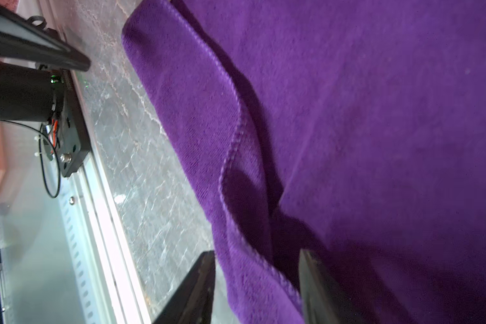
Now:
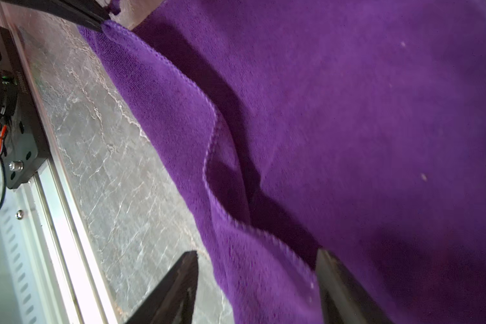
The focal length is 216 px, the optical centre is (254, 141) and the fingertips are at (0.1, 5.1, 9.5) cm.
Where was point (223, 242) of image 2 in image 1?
[237, 267]
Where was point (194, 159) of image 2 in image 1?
[214, 167]
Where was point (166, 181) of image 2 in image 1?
[184, 182]
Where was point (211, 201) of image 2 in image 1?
[226, 216]
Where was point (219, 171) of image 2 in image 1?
[238, 182]
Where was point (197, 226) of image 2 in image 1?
[213, 238]
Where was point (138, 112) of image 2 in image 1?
[164, 111]
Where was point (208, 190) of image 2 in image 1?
[223, 204]
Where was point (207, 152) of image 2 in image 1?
[225, 160]
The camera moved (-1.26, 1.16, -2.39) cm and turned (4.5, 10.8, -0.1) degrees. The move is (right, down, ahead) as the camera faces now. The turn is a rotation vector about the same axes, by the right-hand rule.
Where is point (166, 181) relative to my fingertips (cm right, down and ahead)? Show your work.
Match in image 1: (184, 182)
Lens distortion: small
With the camera's turn undone = (184, 182) rotated by (-4.5, -10.8, 0.1) degrees = (133, 204)
Shift in x = 133 - 166 = -33 px
Pixels from centre = 133 - 254 = -121 px
Depth = (focal length * move right - pixels from centre * move ahead) / shift = (216 * (-1.26) - (-121) * (-2.39)) / (-33) = (-272.16 - 289.19) / (-33) = -561.35 / (-33) = 17.0 cm
Right of the camera ≈ -6.9 cm
Down from the camera ≈ 2.9 cm
From the fingertips = (right, down, depth) - fingertips = (-6.9, 2.9, 17.0) - (0.1, 5.1, 9.5) = (-7.0, -2.2, 7.5) cm
Between the fingers? no
